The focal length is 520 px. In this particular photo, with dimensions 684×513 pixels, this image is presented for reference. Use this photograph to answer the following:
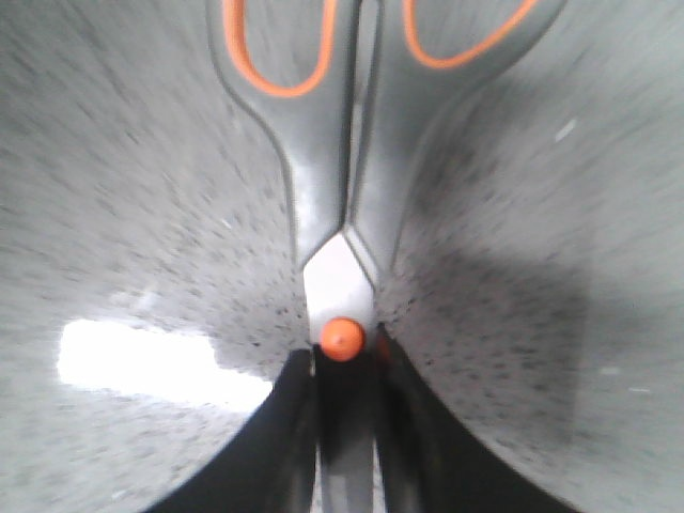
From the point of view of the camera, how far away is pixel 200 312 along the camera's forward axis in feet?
0.621

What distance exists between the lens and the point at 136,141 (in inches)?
7.42

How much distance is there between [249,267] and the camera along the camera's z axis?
0.622 feet

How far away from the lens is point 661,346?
0.629ft

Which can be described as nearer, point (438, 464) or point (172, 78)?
point (438, 464)

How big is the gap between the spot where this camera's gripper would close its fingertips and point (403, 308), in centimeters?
7.7

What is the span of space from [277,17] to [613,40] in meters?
0.121

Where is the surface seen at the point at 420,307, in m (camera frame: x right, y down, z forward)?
(0.030, 0.023, 0.191)

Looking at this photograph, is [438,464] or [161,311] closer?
[438,464]

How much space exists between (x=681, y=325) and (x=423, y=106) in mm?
157

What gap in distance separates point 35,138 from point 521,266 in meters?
0.179

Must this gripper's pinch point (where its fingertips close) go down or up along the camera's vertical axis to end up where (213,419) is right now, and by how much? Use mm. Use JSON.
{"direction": "down", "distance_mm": 31}

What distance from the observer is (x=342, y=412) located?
0.344ft

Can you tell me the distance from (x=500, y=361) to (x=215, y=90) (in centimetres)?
14.1

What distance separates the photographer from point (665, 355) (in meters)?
0.192

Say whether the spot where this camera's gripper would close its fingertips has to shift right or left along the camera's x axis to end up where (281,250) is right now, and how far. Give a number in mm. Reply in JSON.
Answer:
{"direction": "left", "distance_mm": 24}

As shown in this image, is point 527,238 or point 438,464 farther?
point 527,238

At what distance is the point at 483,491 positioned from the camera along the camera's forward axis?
0.211 feet

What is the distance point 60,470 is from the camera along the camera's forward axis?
18.9 cm

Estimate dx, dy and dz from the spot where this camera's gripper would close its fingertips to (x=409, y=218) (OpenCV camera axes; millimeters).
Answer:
(23, -41, 74)

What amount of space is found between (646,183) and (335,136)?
5.86 inches

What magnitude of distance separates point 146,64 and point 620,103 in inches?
6.70

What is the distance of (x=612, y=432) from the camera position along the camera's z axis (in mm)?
192

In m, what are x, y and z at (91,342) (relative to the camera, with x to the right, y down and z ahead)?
(-0.088, 0.035, 0.189)

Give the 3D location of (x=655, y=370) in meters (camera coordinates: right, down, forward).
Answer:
(0.114, 0.046, 0.192)
